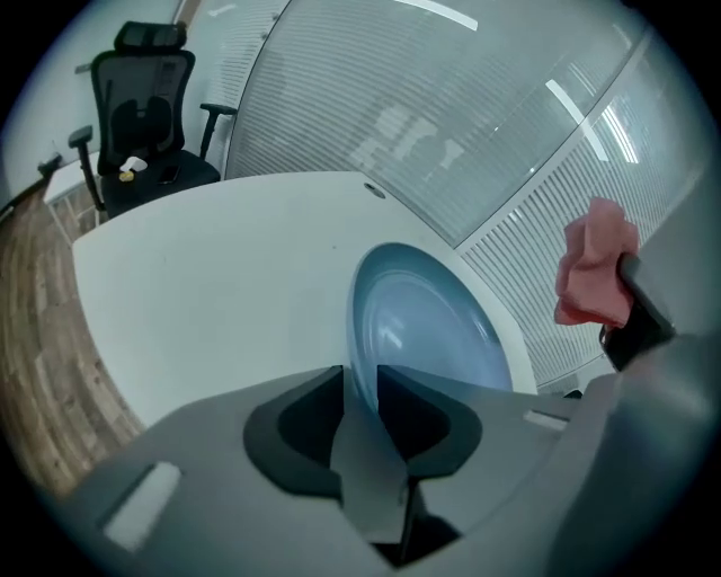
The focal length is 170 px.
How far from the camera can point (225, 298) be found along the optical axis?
98mm

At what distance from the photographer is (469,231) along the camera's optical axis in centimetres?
47.3

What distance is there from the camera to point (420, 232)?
407 mm

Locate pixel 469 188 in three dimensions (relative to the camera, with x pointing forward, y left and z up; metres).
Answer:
(0.409, -0.315, 0.288)

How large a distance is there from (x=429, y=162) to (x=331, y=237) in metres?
0.437

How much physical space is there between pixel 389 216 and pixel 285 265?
0.898 feet

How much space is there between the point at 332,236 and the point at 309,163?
530 millimetres

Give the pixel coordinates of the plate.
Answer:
(428, 328)

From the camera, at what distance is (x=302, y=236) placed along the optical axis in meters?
0.172

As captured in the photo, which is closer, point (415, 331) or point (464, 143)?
point (415, 331)

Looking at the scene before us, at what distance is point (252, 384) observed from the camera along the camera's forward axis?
0.086 meters

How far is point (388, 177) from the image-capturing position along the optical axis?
474mm

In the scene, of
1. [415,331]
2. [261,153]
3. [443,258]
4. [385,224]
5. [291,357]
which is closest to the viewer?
[291,357]

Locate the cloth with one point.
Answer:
(595, 277)

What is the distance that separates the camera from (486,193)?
396mm

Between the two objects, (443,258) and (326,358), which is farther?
(443,258)

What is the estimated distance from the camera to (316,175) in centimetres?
28.7

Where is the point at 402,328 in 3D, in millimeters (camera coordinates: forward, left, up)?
(156, -39, -39)

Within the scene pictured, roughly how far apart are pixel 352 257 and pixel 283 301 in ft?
0.324
